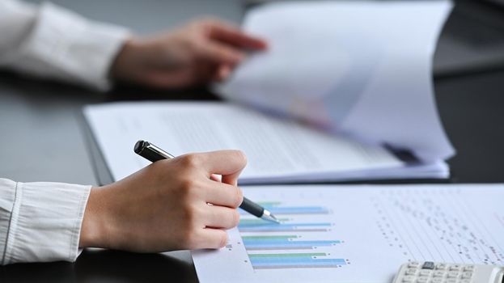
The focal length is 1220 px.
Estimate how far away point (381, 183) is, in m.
1.075
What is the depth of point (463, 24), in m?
1.364
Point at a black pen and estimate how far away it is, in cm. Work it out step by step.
Pixel: (160, 154)
Opposite edges: (136, 144), (278, 221)
Size in pixels = sqrt((278 - 136)^2 + (221 - 144)^2) = 162 px
Physical size: about 12.5 cm
Depth = focal length * physical size / size in pixels = 1220 * 12.5 / 162 = 94.1 cm
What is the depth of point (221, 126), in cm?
117.6
